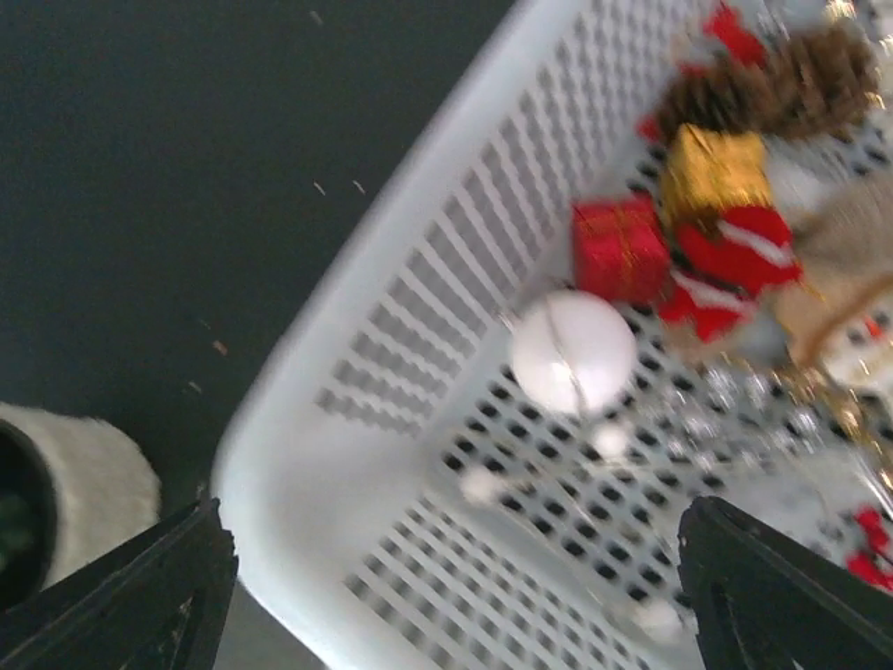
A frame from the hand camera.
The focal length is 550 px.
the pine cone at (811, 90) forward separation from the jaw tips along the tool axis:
17 cm
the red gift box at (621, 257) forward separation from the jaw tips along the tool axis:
13 cm
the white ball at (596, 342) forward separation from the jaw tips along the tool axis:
11 cm
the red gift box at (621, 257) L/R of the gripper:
right
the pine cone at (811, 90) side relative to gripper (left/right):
right
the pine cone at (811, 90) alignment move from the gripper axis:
right: 14 cm; up: 7 cm
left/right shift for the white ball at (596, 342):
right: 5 cm
